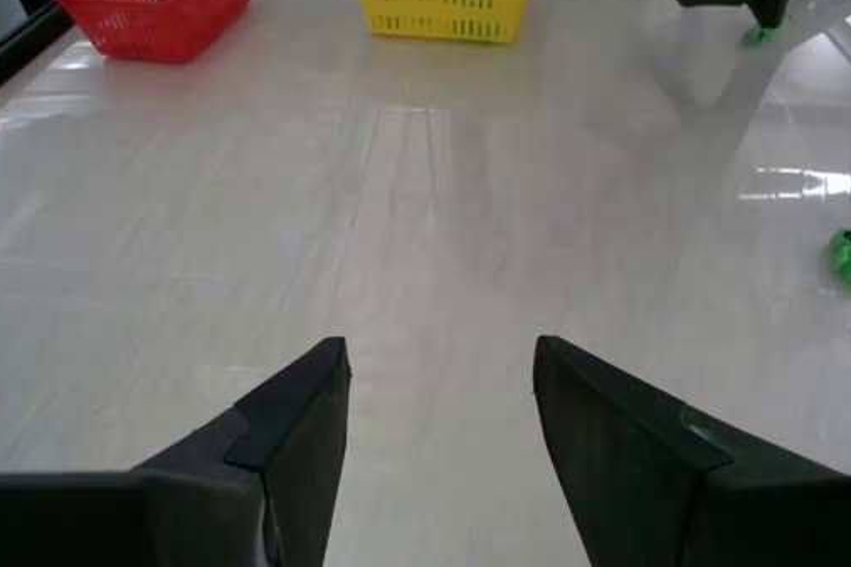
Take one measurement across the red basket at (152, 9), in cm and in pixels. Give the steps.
True span ≈ 14.3 cm
Opposite edges: (68, 11), (239, 11)
Span in pixels = 239 − 68 = 171 px
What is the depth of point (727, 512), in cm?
5.2
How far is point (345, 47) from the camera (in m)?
0.465
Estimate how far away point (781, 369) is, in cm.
24.0
